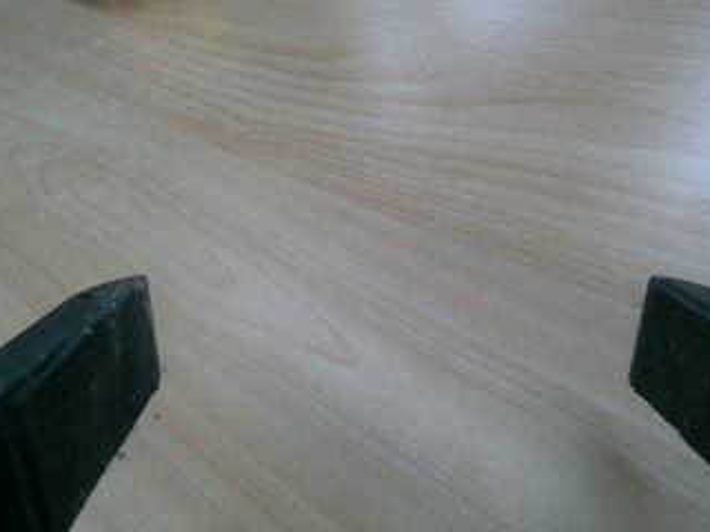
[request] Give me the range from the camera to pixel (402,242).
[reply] about 5.9 inches
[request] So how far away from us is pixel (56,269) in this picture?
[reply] about 6.6 inches
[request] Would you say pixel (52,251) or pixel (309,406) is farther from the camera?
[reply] pixel (52,251)
